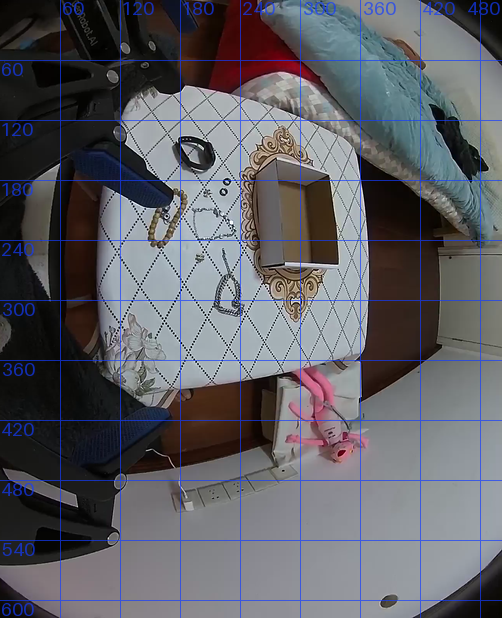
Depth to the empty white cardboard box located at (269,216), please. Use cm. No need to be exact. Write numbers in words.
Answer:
Thirty-six centimetres
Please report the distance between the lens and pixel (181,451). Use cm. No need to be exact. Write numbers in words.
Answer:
Eighty-three centimetres
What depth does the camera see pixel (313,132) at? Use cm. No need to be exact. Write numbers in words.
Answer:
Forty-four centimetres
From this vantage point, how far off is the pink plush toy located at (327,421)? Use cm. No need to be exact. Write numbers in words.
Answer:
Seventy-nine centimetres
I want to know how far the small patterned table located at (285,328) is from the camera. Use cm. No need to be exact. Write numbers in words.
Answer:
Forty-four centimetres
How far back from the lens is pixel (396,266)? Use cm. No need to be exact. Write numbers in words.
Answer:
One hundred thirty-one centimetres
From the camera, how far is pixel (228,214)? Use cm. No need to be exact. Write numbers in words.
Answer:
Thirty-eight centimetres
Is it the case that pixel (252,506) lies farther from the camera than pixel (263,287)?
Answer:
Yep
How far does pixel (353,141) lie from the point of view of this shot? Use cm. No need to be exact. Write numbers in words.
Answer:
Fifty-two centimetres
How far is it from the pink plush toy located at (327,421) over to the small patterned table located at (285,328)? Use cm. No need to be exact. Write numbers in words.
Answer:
Fifty-eight centimetres
